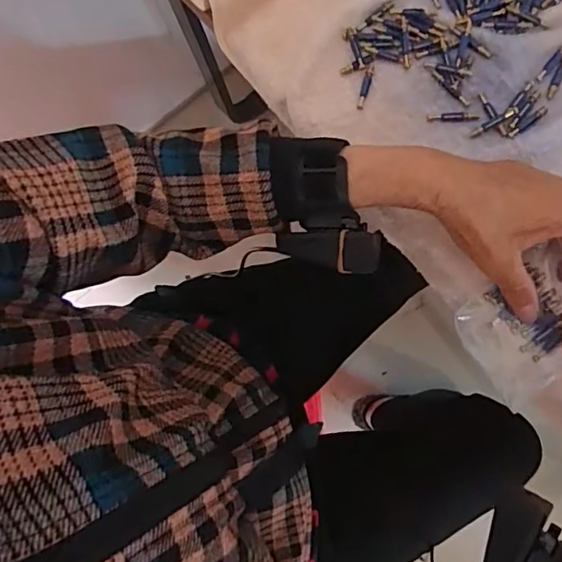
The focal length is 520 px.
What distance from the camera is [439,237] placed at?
0.380 metres

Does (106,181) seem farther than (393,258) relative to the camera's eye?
No

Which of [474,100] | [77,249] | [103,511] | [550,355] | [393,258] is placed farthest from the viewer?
[393,258]

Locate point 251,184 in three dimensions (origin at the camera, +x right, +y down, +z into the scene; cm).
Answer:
(-1.8, -6.3, 33.3)

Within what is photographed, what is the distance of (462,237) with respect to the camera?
1.046 feet

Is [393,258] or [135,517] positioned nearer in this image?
[135,517]

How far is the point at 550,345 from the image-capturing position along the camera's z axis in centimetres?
35.3

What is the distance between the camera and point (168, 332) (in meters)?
0.487

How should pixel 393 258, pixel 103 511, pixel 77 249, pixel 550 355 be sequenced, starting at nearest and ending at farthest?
pixel 103 511 → pixel 77 249 → pixel 550 355 → pixel 393 258

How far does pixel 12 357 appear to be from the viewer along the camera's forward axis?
280 mm

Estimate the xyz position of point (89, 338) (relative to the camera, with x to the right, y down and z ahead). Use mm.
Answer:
(-116, 35, 331)

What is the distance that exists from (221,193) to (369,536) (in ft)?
1.437

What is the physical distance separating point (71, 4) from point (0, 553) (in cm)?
106.0

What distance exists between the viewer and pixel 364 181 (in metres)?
0.323

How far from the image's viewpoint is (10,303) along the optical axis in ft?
0.982

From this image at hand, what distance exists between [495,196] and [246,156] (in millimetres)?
159

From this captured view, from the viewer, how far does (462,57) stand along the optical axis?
0.403m

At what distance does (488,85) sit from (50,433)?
38.4 centimetres

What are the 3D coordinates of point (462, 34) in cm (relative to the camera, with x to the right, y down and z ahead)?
(15.0, -20.3, 40.5)

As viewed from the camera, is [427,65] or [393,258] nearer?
[427,65]

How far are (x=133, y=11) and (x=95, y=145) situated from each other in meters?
0.825

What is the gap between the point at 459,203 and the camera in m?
0.309

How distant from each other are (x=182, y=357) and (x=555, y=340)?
1.007ft
